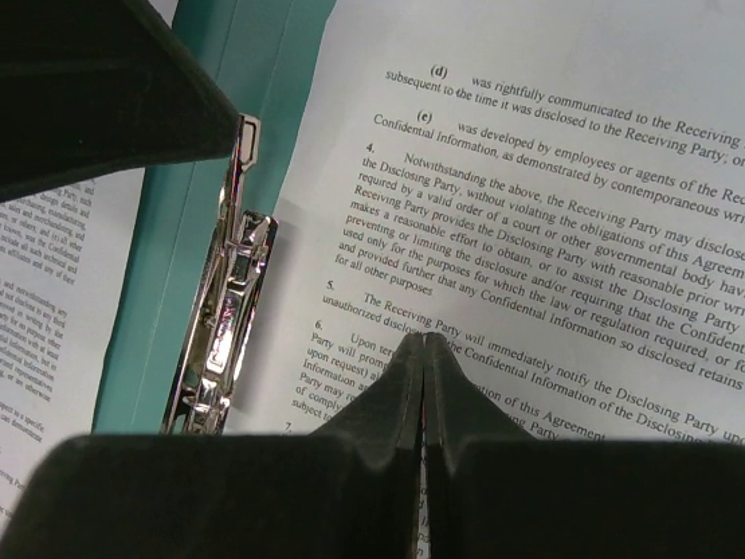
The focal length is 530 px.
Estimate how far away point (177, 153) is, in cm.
11.9
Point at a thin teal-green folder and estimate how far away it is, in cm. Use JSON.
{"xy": [255, 7], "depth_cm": 17.4}
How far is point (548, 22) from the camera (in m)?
0.143
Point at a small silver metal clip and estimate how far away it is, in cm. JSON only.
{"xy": [243, 238], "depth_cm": 15.8}
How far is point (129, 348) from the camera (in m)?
0.190
